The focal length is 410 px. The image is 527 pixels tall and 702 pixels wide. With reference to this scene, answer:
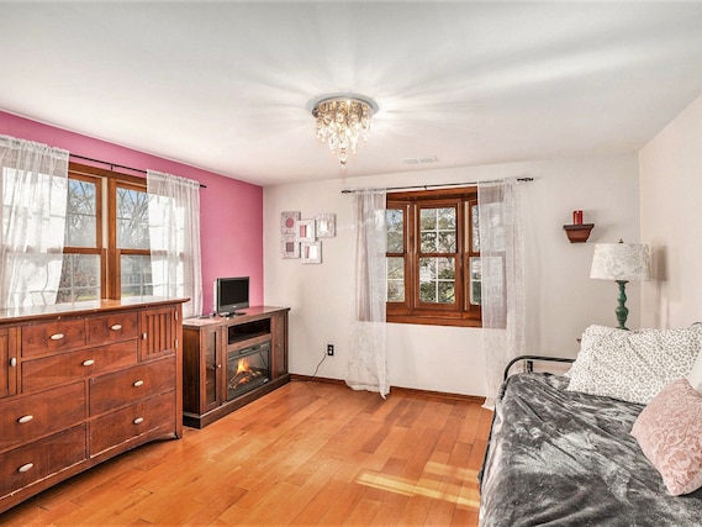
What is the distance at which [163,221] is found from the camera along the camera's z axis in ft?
12.1

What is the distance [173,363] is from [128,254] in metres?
1.04

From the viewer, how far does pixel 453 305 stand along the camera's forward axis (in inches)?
171

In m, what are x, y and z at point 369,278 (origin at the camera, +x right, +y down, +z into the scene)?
(0.20, 0.16, 4.41)

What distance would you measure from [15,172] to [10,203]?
20 cm

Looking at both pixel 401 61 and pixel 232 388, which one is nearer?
pixel 401 61

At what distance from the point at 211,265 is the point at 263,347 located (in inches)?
40.7

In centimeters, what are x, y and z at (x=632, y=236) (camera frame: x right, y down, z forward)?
(250, -24, 357)

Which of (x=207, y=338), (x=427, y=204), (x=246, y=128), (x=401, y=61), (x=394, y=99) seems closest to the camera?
(x=401, y=61)

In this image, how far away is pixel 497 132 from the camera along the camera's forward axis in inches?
120

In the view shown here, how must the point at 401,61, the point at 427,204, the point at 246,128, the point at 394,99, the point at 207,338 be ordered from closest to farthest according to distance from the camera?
1. the point at 401,61
2. the point at 394,99
3. the point at 246,128
4. the point at 207,338
5. the point at 427,204

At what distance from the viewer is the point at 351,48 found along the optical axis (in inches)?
72.9

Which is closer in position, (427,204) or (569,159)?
(569,159)

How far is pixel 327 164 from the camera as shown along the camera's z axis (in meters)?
4.07

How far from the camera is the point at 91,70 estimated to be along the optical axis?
6.86 ft

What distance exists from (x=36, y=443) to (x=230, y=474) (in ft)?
3.66

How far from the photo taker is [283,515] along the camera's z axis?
7.42 feet

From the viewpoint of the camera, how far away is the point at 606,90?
2.30 m

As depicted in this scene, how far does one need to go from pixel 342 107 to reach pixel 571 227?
7.99 ft

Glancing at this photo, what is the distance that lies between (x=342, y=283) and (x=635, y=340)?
117 inches

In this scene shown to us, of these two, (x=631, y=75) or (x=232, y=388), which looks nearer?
(x=631, y=75)

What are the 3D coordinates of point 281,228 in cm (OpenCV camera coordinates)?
(-85, -43, 504)

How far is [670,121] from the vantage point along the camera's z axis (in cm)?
279
